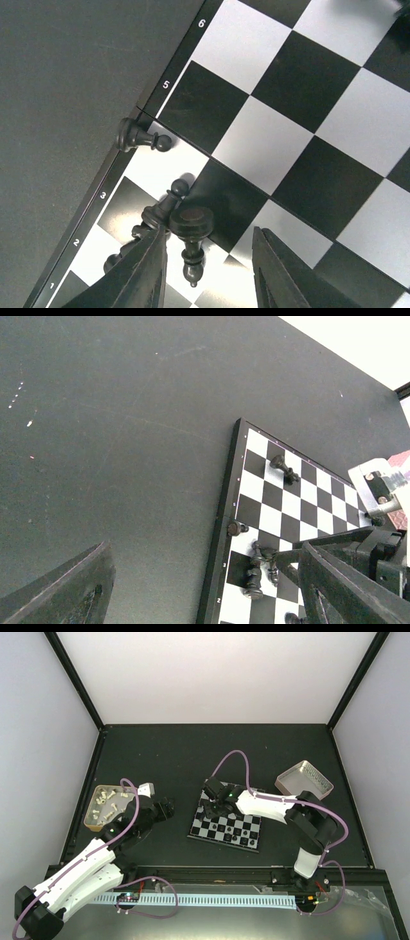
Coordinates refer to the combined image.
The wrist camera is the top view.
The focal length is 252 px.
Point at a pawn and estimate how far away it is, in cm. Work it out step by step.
Pixel: (138, 136)
Opposite edges: (116, 134), (166, 134)
Size in the image = 166 - 116 = 50 px
True size ~ 2.3 cm
Distance from the camera = focal length * true size / size in the image = 252 * 2.3 / 50 = 11.6 cm
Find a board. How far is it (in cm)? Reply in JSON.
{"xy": [282, 83], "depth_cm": 10.6}
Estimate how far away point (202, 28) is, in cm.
11.3
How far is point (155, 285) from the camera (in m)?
0.08
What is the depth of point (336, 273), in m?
0.10
